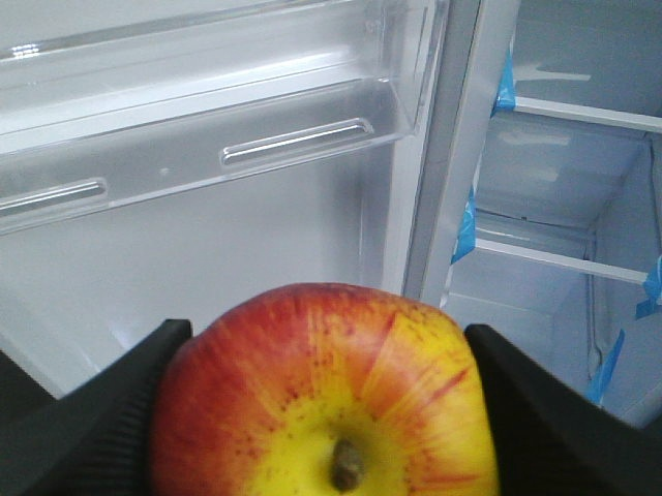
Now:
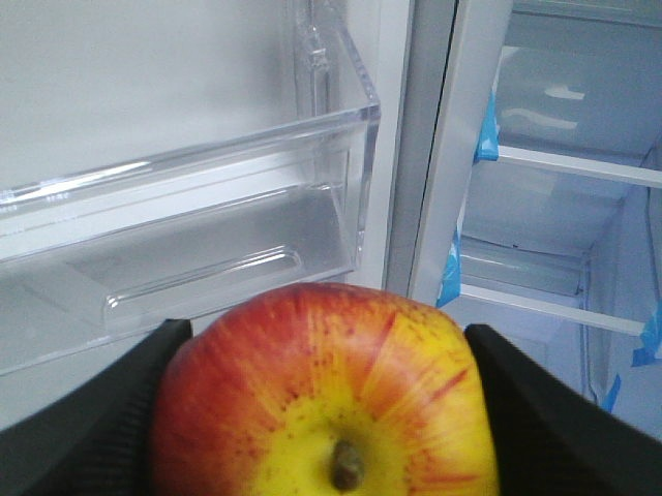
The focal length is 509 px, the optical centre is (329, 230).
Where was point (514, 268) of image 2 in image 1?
[523, 238]
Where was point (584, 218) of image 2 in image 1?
[591, 188]
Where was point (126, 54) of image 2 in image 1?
out of view
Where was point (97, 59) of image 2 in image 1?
out of view
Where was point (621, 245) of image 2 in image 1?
[626, 211]
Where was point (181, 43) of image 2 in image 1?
out of view
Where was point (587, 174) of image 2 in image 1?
[595, 120]
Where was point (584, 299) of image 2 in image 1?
hidden
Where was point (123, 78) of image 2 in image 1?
out of view
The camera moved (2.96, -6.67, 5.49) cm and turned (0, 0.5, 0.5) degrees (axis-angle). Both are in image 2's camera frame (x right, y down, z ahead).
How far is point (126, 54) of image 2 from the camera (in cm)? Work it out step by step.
Same point in image 1: out of view, so can't triangulate
Depth by eye ≈ 20.4 cm
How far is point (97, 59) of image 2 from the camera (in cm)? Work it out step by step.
Same point in image 1: out of view, so can't triangulate
Depth by eye ≈ 20.3 cm
